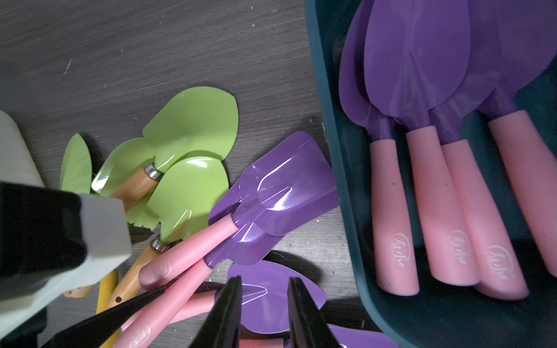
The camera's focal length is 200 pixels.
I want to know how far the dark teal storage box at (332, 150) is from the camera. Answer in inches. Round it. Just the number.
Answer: 4
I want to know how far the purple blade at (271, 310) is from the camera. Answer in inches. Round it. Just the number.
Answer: 8
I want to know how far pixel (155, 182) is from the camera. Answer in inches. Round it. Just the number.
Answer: 8
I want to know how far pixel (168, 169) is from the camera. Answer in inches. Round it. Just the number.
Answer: 8
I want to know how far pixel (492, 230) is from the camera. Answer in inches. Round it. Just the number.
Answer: 5
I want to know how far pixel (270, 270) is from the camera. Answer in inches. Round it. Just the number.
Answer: 7
